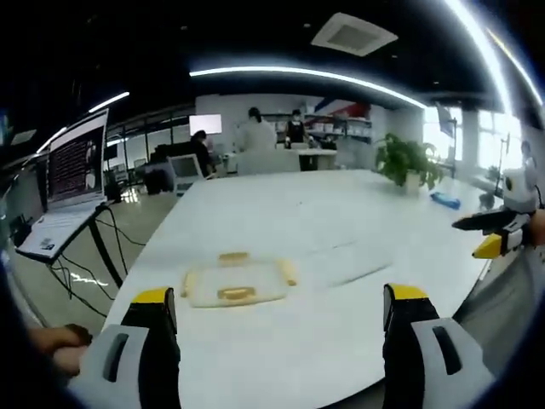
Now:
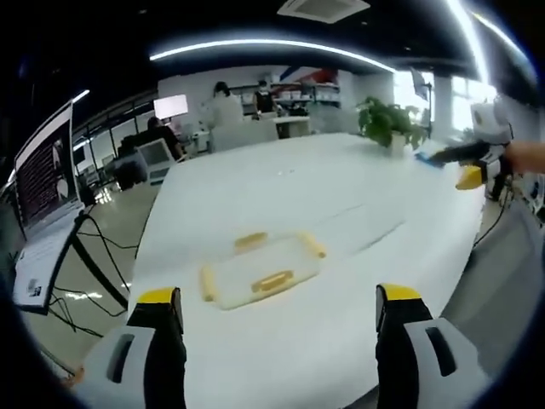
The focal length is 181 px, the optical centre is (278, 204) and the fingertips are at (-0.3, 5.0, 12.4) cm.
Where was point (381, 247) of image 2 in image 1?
[356, 286]
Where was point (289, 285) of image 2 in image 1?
[254, 301]
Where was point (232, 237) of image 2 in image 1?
[220, 251]
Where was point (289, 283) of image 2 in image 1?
[253, 299]
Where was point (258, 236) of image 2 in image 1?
[240, 255]
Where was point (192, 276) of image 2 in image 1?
[179, 276]
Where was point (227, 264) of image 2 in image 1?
[209, 273]
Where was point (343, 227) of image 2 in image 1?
[325, 261]
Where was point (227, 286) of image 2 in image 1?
[202, 289]
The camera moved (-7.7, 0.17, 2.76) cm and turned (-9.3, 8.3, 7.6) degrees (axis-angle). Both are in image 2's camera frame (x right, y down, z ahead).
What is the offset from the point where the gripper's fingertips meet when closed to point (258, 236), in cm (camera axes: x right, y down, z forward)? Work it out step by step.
Match in image 1: (240, 255)
Lens distortion: small
Without the rotation = (240, 255) rotated by (9.3, -8.3, -7.6) degrees = (219, 232)
Disparity in x = 219 - 258 = -39 px
Pixels from centre = 219 - 278 = -59 px
Depth = (focal length × move right - pixels from centre × move ahead) / disparity = (181 × (-7.7) - (-59) × 2.76) / (-39) = (-1393.7 - (-162.84)) / (-39) = -1230.86 / (-39) = 31.6 cm
Right of the camera = (x - centre x) × depth / focal length = (258 - 278) × 31.6 / 181 = -3.5 cm
Down from the camera = (y - centre y) × depth / focal length = (236 - 204) × 31.6 / 181 = 5.6 cm
Offset = (right, down, depth) - fingertips = (-3.5, 5.6, 31.6) - (-0.3, 5.0, 12.4) = (-3.2, 0.6, 19.2) cm
Between the fingers? no
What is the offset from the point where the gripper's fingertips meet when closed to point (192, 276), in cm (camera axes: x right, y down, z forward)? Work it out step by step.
Match in image 1: (179, 276)
Lens distortion: too large to triangulate
Depth by eye ≈ 27.1 cm
Right of the camera ≈ -14.9 cm
Down from the camera ≈ 12.5 cm
Offset = (right, down, depth) - fingertips = (-14.9, 12.5, 27.1) - (-0.3, 5.0, 12.4) = (-14.6, 7.5, 14.7) cm
Between the fingers? no
